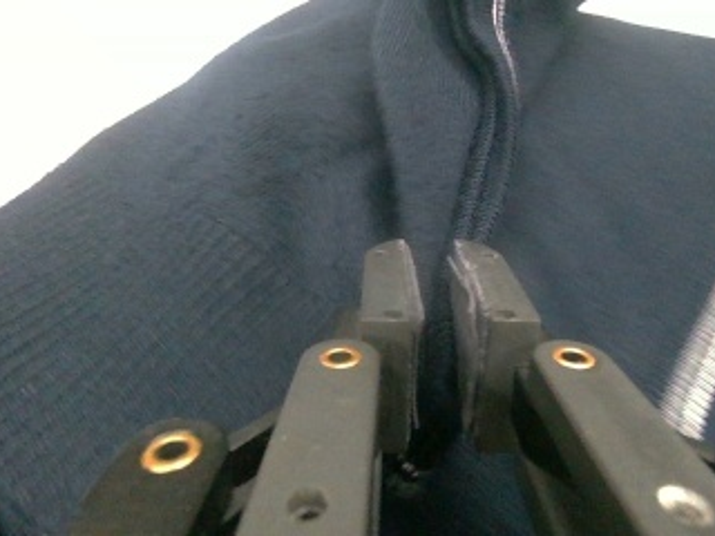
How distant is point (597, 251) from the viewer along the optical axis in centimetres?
15.7

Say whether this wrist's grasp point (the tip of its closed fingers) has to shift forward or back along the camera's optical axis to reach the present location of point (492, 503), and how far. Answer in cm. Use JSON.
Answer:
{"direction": "back", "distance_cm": 2.1}

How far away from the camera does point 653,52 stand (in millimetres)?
219

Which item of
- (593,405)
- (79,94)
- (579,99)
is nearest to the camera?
(593,405)

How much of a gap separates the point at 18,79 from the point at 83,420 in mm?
240

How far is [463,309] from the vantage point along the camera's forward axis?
9.1 cm

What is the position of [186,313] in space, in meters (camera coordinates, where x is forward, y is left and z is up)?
(0.119, 0.040, -0.011)

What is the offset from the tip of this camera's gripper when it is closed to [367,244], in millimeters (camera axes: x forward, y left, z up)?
(34, 13, 13)

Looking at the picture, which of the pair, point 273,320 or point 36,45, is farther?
point 36,45

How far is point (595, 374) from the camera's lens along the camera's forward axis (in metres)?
0.067

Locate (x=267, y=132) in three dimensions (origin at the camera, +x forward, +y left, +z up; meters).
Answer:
(0.166, 0.030, 0.046)

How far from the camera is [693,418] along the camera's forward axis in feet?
0.355

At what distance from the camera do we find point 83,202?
13.9cm

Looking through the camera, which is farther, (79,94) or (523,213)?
(79,94)

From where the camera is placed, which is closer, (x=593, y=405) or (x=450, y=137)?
(x=593, y=405)

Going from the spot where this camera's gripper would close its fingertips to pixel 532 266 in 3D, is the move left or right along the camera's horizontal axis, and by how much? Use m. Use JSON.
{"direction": "right", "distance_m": 0.040}

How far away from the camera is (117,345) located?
110mm

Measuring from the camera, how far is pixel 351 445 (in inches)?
2.22

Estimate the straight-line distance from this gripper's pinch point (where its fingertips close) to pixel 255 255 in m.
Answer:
0.050

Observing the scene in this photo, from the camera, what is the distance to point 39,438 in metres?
0.096

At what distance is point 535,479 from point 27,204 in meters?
0.141

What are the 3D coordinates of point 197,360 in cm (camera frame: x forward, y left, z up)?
(11.2, 3.6, -2.1)

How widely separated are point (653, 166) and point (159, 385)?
0.601 ft

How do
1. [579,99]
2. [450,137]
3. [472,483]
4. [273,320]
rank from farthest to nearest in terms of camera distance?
[579,99]
[450,137]
[273,320]
[472,483]

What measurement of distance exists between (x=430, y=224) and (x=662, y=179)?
0.103 m

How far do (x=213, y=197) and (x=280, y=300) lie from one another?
40 mm
